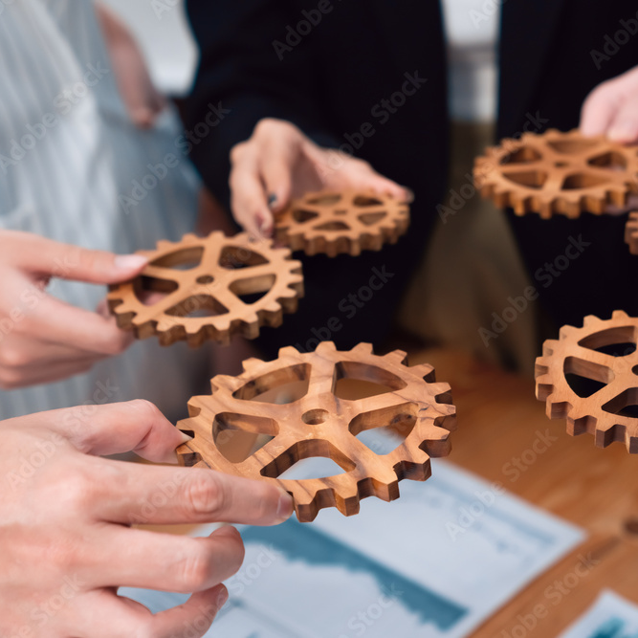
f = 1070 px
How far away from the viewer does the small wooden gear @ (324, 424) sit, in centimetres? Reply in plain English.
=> The small wooden gear @ (324, 424) is at a depth of 37.4 cm.
